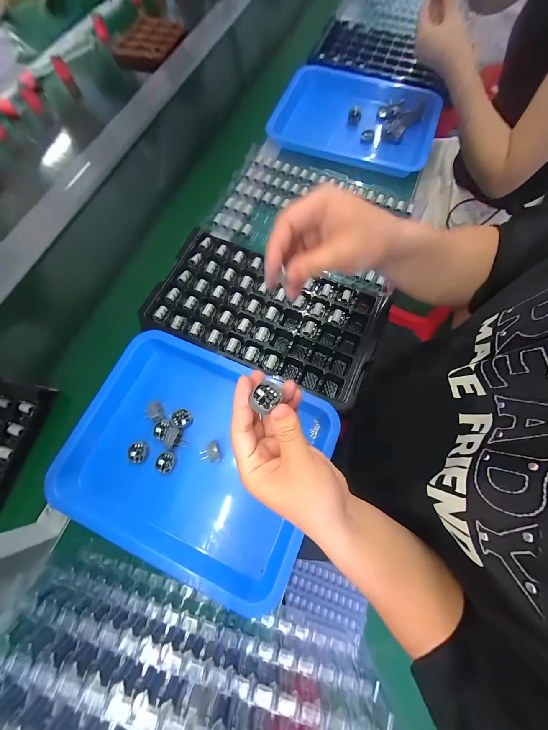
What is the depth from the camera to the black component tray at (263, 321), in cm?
41.4
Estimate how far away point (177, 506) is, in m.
0.330
